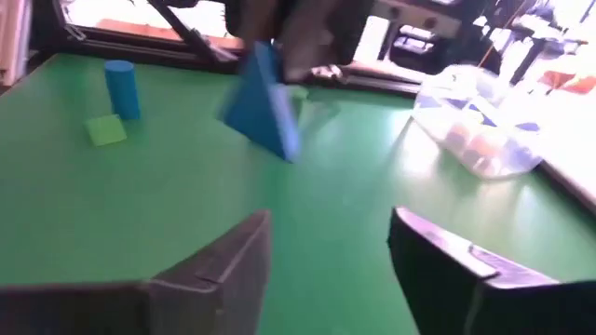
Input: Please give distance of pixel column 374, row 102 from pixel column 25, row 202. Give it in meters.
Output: approx. 0.479 meters
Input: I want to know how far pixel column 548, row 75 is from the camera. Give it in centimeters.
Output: approx. 311.9 centimeters
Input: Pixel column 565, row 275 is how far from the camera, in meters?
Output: approx. 0.309 meters
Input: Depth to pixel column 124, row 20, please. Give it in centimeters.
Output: approx. 53.7 centimeters
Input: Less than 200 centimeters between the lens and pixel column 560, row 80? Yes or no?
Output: no
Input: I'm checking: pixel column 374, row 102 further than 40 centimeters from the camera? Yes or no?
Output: yes
